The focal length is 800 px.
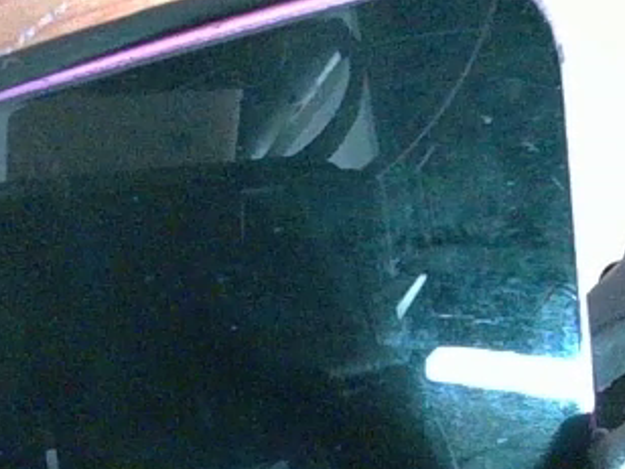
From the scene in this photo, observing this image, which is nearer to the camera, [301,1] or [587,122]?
[301,1]

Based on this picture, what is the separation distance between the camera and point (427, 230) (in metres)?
0.088

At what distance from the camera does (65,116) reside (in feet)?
0.248

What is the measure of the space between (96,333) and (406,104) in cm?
4.0

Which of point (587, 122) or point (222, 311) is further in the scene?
point (587, 122)

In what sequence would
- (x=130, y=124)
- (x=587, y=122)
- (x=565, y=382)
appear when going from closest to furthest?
1. (x=130, y=124)
2. (x=565, y=382)
3. (x=587, y=122)

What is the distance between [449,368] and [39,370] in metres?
0.046

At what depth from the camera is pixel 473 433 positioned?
0.315 feet

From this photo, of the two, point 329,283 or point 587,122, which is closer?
point 329,283

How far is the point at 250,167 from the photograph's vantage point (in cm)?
8.0

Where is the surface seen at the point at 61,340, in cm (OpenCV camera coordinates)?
(-2.6, 1.1, 8.0)

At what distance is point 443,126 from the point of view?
85mm

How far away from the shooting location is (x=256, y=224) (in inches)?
3.24

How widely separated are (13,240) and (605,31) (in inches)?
16.88

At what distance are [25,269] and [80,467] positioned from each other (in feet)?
0.079

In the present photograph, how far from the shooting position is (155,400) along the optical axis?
3.35 inches

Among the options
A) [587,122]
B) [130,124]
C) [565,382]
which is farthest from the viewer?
[587,122]

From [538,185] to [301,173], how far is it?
2.8 centimetres

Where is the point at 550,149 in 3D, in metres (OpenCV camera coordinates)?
(0.026, -0.009, 0.090)

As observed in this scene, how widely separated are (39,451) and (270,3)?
52 mm

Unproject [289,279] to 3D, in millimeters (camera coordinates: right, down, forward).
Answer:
(-3, 5, 85)

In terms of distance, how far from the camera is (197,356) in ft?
0.279

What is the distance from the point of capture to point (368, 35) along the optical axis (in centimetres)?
8.0
